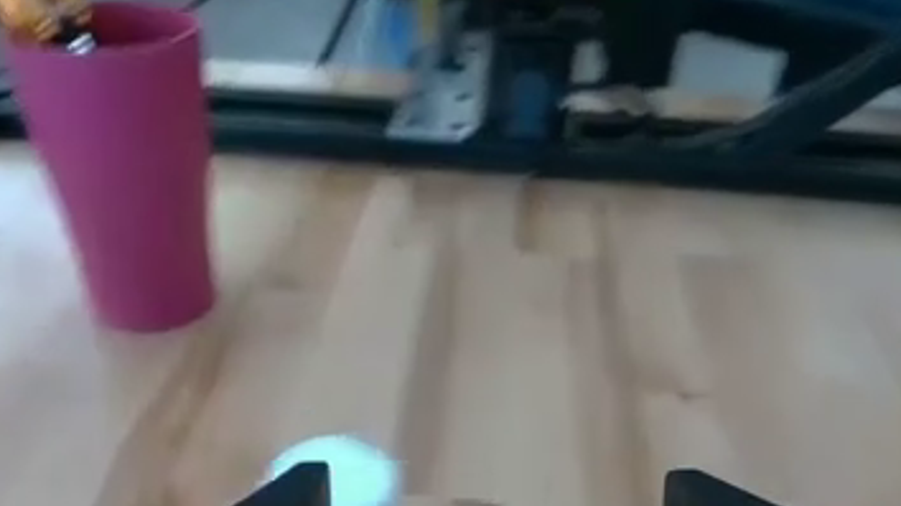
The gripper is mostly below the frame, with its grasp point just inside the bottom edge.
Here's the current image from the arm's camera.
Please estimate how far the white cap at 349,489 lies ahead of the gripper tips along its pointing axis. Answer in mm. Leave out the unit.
53

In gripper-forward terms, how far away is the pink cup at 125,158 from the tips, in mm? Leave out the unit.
241

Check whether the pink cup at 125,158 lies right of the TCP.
no

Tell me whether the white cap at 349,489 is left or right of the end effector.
left

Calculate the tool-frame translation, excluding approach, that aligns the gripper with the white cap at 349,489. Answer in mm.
left: 26, then down: 28

